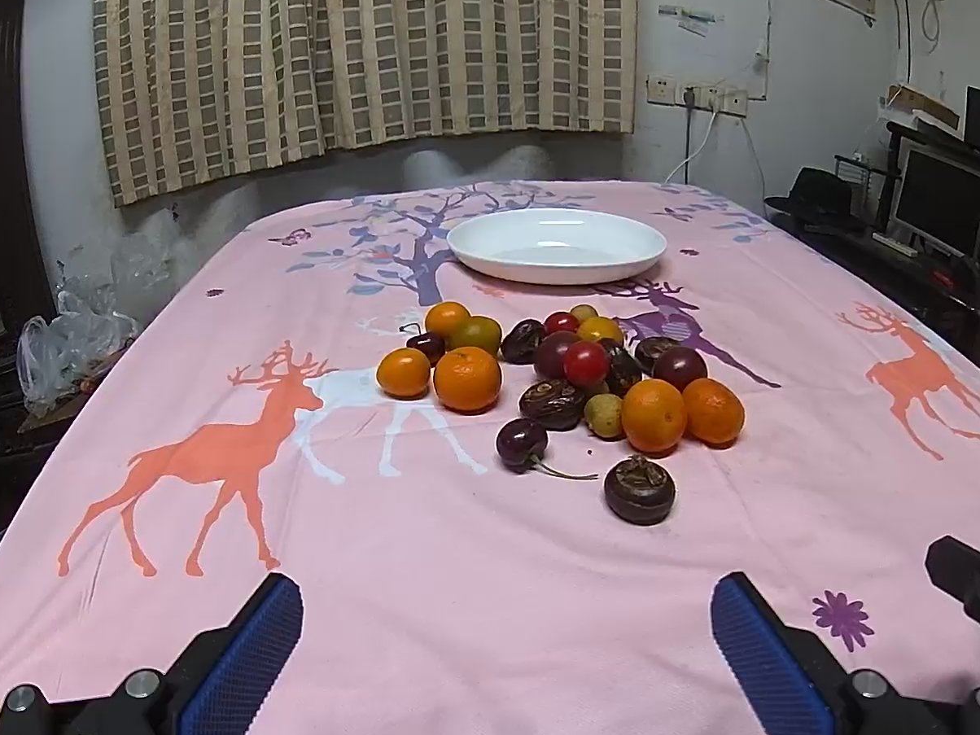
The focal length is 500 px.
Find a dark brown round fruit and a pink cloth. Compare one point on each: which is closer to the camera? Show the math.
Dark brown round fruit: pixel (554, 401), depth ≈ 30.8 cm
Pink cloth: pixel (505, 710), depth ≈ 16.7 cm
Compare the depths: 16.7 < 30.8
Closer: pink cloth
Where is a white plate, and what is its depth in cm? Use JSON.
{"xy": [550, 247], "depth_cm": 59.2}
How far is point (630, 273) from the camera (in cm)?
48.1
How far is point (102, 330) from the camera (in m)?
0.96
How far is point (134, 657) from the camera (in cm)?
18.1
